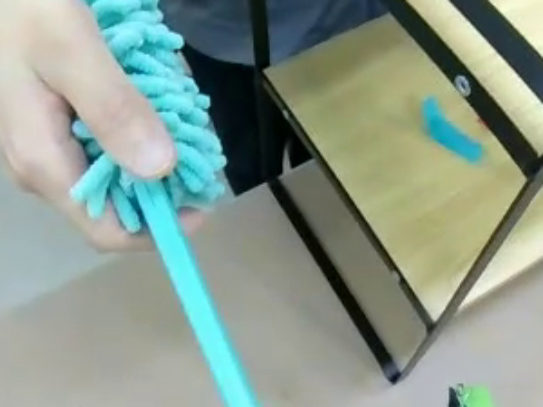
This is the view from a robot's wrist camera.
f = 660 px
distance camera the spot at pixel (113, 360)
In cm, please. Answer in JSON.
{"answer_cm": 51}
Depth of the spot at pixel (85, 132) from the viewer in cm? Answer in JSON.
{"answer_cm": 23}
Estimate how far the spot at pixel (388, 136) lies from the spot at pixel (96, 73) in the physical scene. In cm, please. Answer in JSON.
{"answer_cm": 23}
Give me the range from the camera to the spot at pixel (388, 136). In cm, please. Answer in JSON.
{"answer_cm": 40}
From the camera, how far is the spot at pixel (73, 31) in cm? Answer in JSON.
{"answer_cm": 22}
